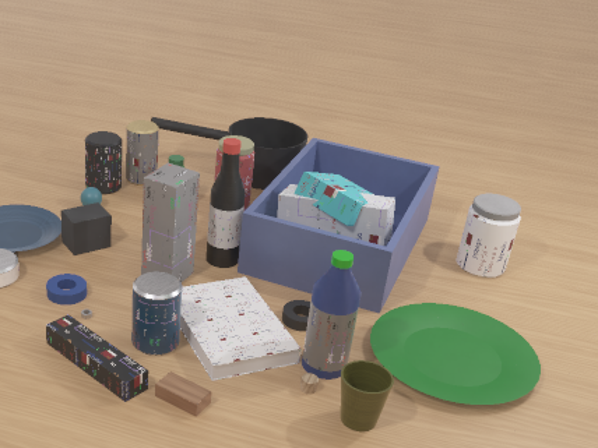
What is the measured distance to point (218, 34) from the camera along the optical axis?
277.2 centimetres

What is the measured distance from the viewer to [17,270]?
1.41 meters

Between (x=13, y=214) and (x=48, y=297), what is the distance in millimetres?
285

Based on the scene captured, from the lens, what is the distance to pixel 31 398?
116.5 centimetres

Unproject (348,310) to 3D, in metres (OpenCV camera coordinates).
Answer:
(0.070, 0.124, 1.235)

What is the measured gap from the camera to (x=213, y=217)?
1.49m

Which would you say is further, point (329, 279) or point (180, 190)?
point (180, 190)

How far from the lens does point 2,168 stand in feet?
5.85

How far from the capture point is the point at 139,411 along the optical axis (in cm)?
117.2

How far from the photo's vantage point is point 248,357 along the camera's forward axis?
126.4 cm

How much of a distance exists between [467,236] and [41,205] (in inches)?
31.95

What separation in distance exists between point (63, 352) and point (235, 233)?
15.44 inches

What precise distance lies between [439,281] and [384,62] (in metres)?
1.25

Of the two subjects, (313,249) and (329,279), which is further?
(313,249)

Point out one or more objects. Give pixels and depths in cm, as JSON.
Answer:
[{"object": "block", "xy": [183, 394], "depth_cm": 118.0}, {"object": "can", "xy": [104, 162], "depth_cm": 169.1}, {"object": "book", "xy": [234, 330], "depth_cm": 132.1}, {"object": "box", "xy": [333, 196], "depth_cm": 149.7}]

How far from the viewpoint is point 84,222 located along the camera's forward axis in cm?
149.1

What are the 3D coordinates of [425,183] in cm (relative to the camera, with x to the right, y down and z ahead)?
(23.4, -7.4, 165.3)
